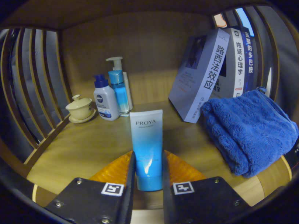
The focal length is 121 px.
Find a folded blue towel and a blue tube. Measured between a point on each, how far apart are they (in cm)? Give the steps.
Folded blue towel: pixel (250, 132), depth ≈ 11.9 cm
Blue tube: pixel (146, 146), depth ≈ 13.2 cm
Gap across the image ≈ 14.0 cm
Depth gap = 13.2 - 11.9 = 1.3 cm
Total distance = sqrt(gap across the image^2 + depth gap^2) = sqrt(14.0^2 + 1.3^2) = 14.1 cm
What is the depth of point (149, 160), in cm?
12.6
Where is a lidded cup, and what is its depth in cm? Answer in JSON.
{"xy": [80, 108], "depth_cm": 28.8}
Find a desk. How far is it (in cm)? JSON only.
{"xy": [84, 150], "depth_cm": 20.3}
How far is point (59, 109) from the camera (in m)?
0.288
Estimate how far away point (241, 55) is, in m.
0.183
